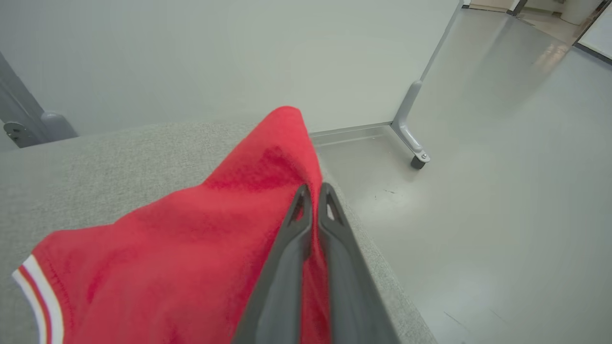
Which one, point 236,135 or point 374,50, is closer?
point 236,135

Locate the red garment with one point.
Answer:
(191,248)

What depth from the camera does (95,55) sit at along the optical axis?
0.427m

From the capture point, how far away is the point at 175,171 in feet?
0.825

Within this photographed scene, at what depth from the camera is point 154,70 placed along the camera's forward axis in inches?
19.23

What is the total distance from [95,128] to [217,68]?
0.313 m

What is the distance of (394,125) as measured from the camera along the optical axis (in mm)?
872

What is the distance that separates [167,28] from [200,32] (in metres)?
0.059

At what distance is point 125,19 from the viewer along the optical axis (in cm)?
40.7

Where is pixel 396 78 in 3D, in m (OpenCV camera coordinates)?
(0.296, -0.296, 0.752)

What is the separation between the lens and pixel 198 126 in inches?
12.31

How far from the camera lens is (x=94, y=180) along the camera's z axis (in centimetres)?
22.7

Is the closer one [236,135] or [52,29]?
[236,135]

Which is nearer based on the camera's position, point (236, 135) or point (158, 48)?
point (236, 135)

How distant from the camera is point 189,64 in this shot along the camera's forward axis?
505 mm

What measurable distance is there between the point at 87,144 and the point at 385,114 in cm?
84.5

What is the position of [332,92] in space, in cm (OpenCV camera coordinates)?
(8.4, -23.4, 70.8)

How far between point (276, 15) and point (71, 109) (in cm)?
47.7
